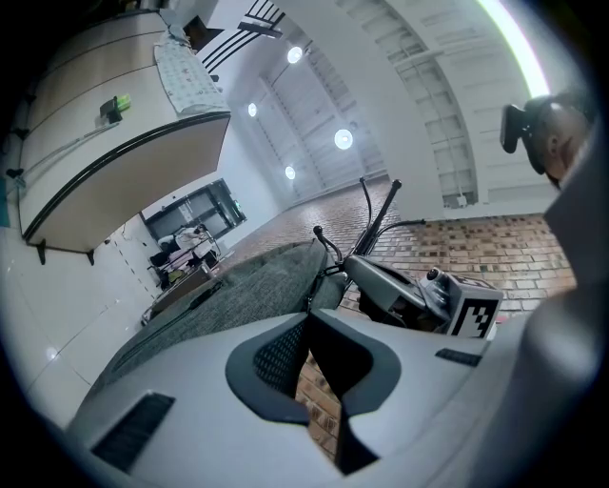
From the camera's point of view, how much farther is point 208,209 than point 251,291? No need to be exact. Say it as you would aloud.
Answer: Thirteen feet.
How do point 248,149 and point 336,209 compare, which is closer to the camera?
Answer: Point 336,209.
How far is point 411,199 from where the picture was taken? No need to be exact. Say it as you would aloud.
Answer: Three feet.
At what distance from the camera does point 197,219 appear? No need to be exact. Say it as you would aloud.
Answer: Twelve feet.
What's the camera's distance to point 348,293? No need to be exact. Say it as you would aloud.
Answer: Three feet.
